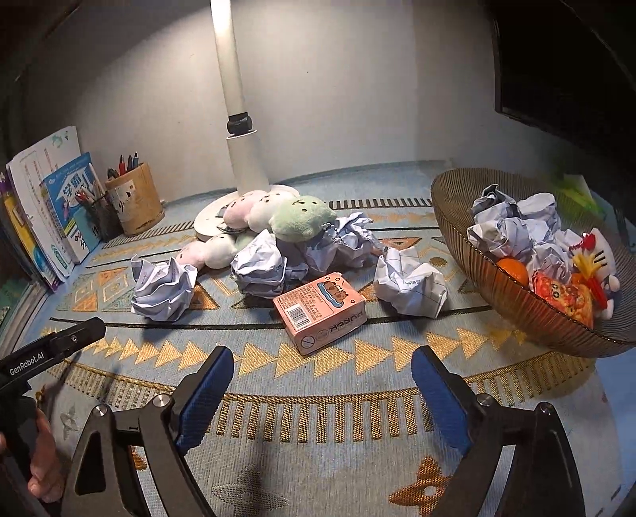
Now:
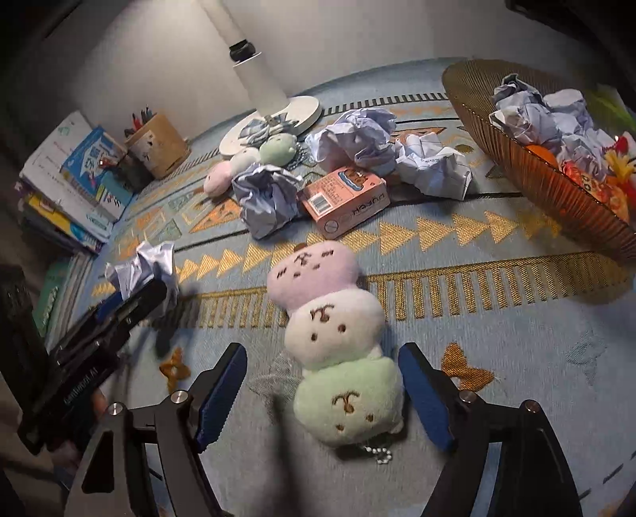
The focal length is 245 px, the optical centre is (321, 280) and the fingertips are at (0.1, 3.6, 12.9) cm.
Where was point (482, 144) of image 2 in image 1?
[458, 260]
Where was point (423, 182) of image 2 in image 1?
[402, 303]
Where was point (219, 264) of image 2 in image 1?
[181, 357]
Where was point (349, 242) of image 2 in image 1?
[324, 359]
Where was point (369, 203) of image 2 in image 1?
[347, 320]
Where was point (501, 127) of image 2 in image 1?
[477, 241]
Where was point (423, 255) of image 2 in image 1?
[398, 375]
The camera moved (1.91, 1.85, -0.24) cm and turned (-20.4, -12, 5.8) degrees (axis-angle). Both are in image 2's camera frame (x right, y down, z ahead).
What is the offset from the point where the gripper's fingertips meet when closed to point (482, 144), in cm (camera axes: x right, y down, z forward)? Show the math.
Same point in image 1: (458, 260)
Lens distortion: too large to triangulate
Estimated depth ≈ 11.2 cm
Right of the camera ≈ 10.2 cm
Down from the camera ≈ -8.6 cm
Offset = (right, down, depth) − fingertips = (10.2, -8.6, 11.2) − (0.1, 3.6, 12.9) = (10.1, -12.2, -1.7) cm
Between the fingers? no
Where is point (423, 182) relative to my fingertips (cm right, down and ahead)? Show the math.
Same point in image 1: (402, 303)
Lens distortion: too large to triangulate
Estimated depth ≈ 14.0 cm
Right of the camera ≈ 6.7 cm
Down from the camera ≈ -6.4 cm
Offset = (right, down, depth) − fingertips = (6.7, -6.4, 14.0) − (0.1, 3.6, 12.9) = (6.6, -10.0, 1.1) cm
Between the fingers? no
